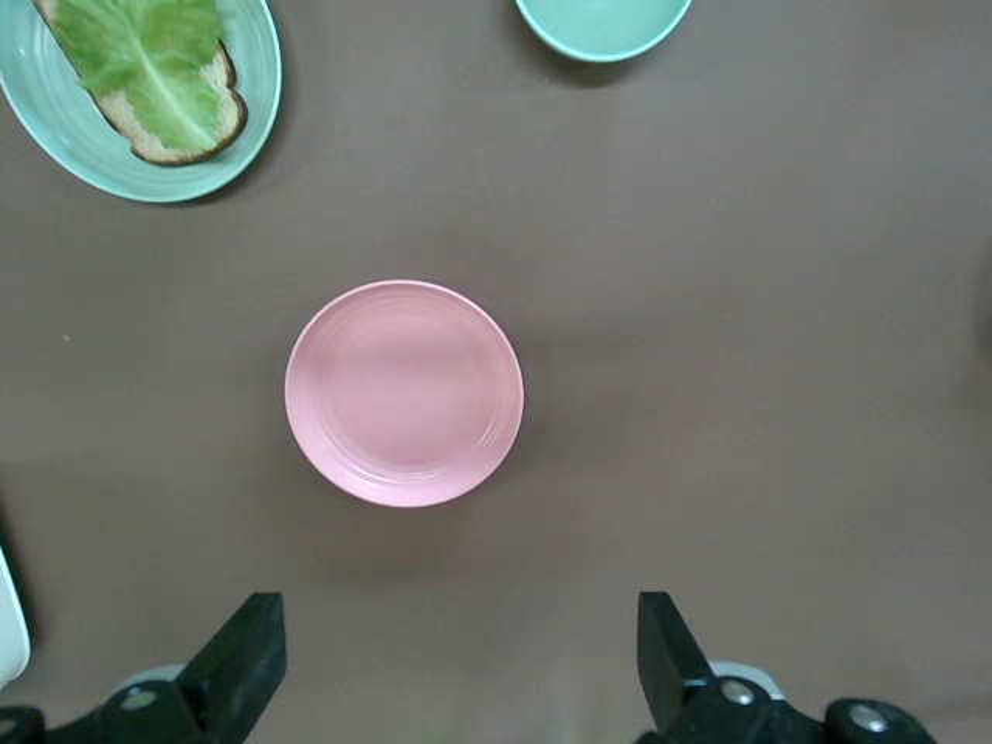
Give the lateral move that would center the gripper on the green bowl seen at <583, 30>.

0.071 meters to the right

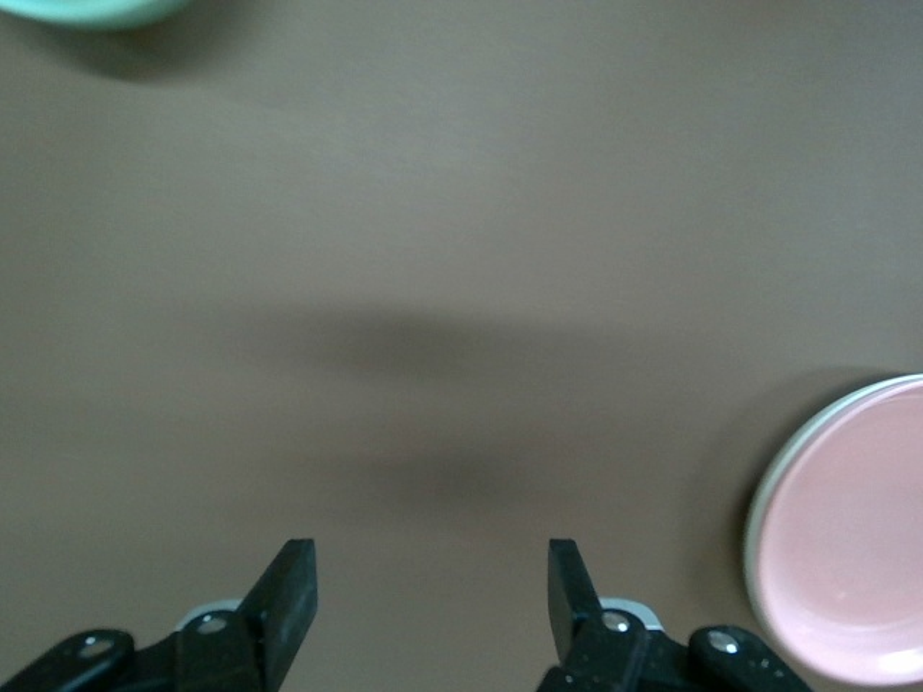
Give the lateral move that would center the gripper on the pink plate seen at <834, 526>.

0.239 meters to the right

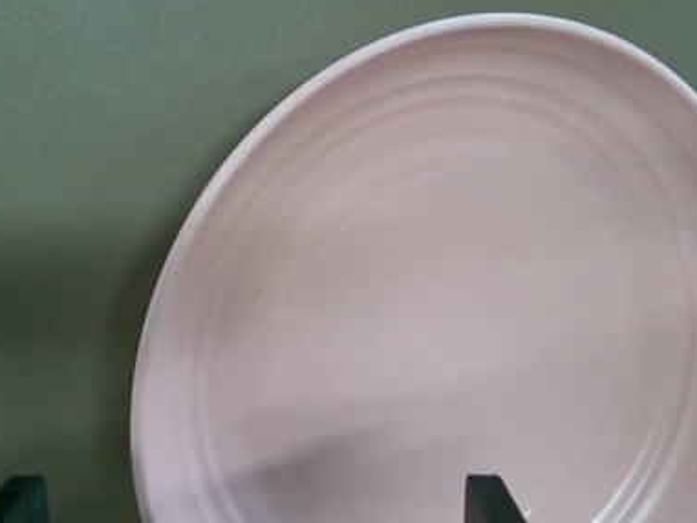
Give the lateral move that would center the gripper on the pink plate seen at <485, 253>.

0.064 meters to the right

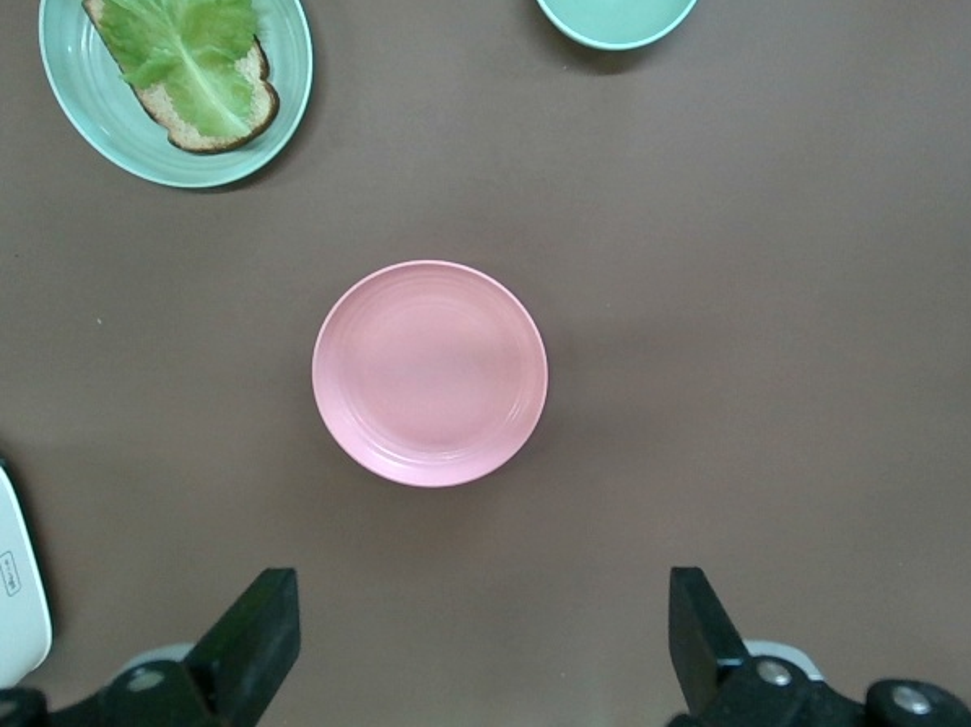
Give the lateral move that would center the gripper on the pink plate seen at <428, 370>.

0.076 meters to the left

